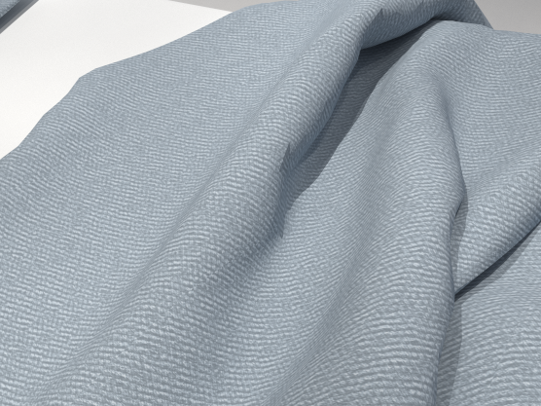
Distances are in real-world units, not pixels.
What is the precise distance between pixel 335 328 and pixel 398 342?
4.3 inches

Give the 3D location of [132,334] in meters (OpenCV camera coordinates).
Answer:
(-0.19, 0.18, 1.17)

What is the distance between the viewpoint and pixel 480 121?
1.50 meters

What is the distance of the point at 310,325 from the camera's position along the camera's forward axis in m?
1.22

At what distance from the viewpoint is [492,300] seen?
118 centimetres

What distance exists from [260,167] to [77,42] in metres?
0.85

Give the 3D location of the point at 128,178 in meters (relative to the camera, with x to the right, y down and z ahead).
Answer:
(-0.26, -0.04, 1.55)

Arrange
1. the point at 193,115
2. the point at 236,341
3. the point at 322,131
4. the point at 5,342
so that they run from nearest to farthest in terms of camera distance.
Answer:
the point at 236,341
the point at 5,342
the point at 322,131
the point at 193,115

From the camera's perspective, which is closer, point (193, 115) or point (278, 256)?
point (278, 256)

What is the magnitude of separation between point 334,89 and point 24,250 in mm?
589

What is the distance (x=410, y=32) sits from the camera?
5.65 ft

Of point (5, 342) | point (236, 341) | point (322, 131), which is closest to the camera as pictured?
point (236, 341)

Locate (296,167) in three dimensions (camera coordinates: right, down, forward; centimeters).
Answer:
(4, -6, 145)

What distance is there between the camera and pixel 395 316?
106 centimetres

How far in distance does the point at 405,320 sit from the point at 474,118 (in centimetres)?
57

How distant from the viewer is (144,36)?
1964mm

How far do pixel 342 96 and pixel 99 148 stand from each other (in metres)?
0.46

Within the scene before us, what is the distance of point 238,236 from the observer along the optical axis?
1268mm

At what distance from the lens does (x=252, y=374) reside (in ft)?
3.90

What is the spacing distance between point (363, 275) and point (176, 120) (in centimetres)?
64

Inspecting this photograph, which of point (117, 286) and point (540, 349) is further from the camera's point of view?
point (117, 286)

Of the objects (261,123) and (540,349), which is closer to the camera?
(540,349)

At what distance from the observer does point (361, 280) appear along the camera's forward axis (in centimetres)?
115
